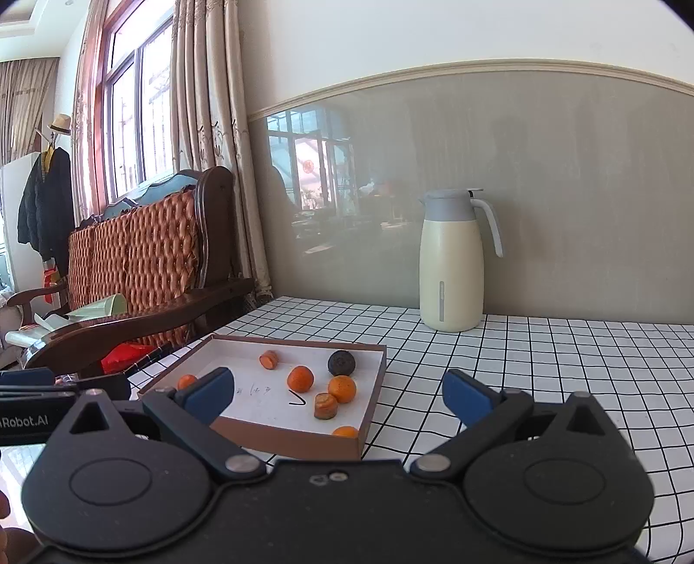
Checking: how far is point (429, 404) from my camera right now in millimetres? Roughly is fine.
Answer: Around 413 millimeters.
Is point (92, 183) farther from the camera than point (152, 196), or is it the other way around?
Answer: Point (92, 183).
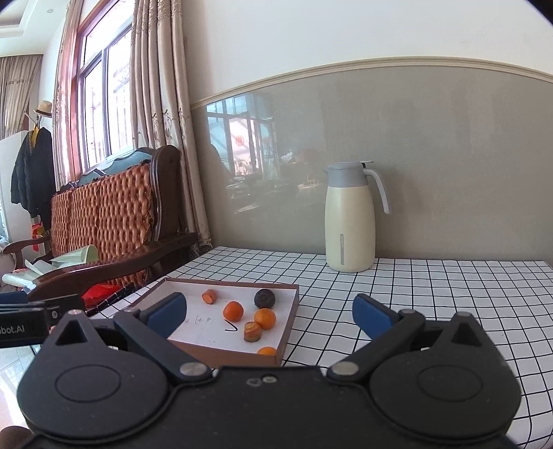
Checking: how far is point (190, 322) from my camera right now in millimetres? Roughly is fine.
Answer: Around 484 millimeters.
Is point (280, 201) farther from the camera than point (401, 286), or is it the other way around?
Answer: Point (280, 201).
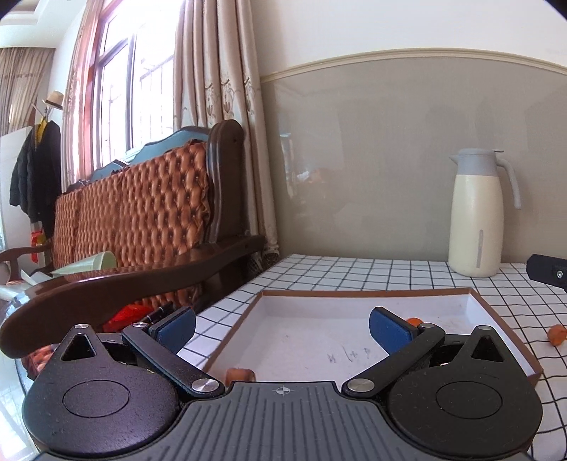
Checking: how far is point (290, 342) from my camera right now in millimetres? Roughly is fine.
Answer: Around 336 millimeters.
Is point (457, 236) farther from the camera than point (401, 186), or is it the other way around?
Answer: Point (401, 186).
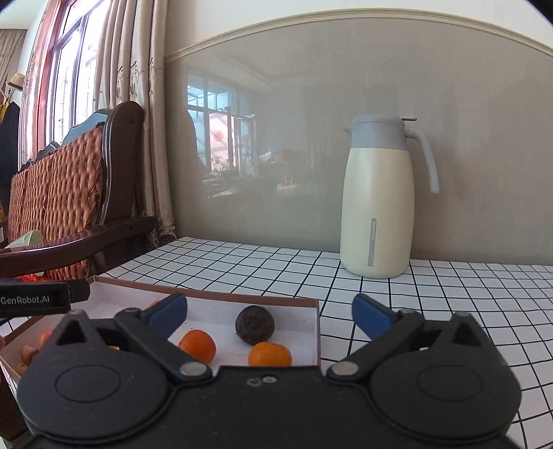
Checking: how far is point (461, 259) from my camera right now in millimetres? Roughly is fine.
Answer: Around 452 millimeters.
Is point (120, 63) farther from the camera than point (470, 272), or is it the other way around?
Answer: Point (120, 63).
